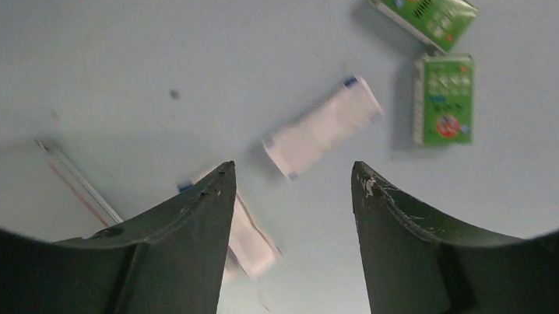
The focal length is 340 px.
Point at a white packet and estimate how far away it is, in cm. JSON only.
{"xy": [297, 146], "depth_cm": 24.3}
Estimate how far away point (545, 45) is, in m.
0.239
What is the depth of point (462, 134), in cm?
22.8
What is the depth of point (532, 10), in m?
0.236
